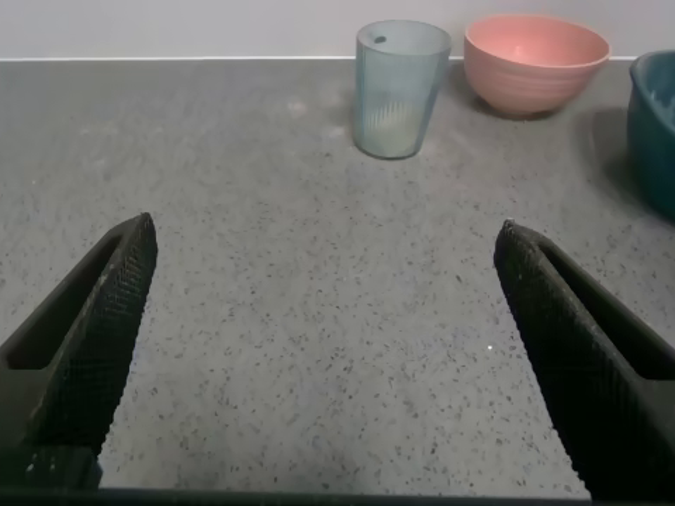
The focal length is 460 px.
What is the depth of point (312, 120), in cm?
51.4
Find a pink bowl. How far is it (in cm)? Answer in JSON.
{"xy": [533, 78], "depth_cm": 44.5}
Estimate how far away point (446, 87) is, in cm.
56.3
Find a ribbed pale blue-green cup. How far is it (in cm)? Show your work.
Location: (386, 83)
Edges: (356, 88), (438, 91)
Size in pixels = sqrt((438 - 356)^2 + (91 - 88)^2) = 82 px
Real size ≈ 7.3 cm
Depth = focal length * real size / size in pixels = 460 * 7.3 / 82 = 41.0 cm
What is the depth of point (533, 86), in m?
0.45
